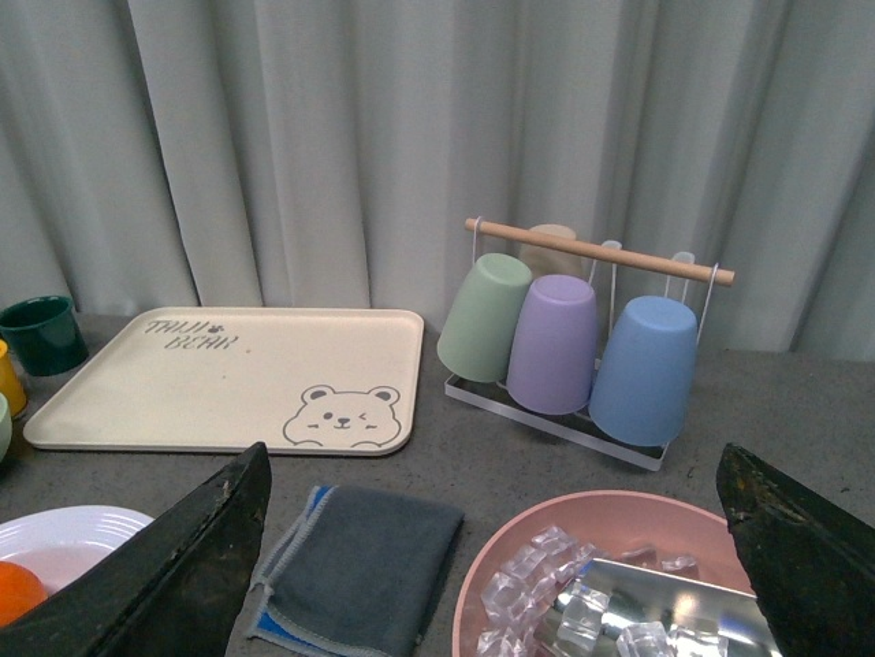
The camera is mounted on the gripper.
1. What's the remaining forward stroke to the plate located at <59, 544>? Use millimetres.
about 190 mm
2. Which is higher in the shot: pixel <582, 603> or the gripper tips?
the gripper tips
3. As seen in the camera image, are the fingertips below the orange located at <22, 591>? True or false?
false
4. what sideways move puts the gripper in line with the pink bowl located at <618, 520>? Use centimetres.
right 10.4 cm
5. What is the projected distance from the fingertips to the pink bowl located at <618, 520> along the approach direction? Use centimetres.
about 15.9 cm
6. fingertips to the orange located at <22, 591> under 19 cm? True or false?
false
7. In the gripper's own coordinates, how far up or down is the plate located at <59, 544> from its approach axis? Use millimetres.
down 263 mm
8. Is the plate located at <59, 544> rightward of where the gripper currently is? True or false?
false
